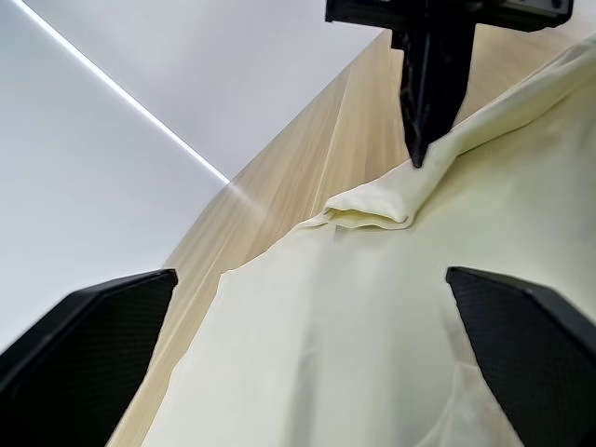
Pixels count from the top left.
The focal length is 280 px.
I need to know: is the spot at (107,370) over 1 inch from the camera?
yes

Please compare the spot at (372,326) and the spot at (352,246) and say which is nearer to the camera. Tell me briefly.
It's the spot at (372,326).

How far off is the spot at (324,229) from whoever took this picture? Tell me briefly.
Estimated at 11.4 inches.

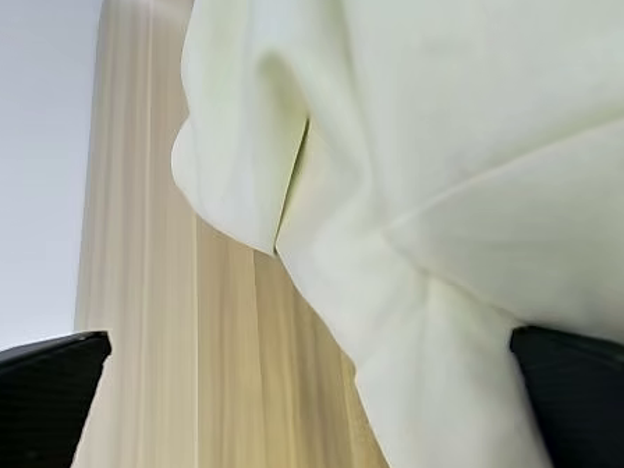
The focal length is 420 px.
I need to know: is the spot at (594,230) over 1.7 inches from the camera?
yes

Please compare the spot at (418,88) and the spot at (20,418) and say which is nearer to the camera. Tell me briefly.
It's the spot at (20,418).

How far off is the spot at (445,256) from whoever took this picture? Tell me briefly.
Estimated at 3.8 inches.

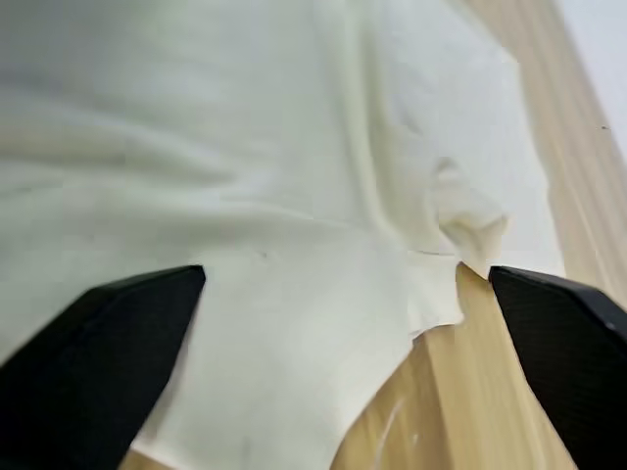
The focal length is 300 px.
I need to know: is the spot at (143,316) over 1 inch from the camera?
yes

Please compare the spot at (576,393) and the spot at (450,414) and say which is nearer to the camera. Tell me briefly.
It's the spot at (576,393).

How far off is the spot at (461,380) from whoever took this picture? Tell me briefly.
Estimated at 6.9 inches.

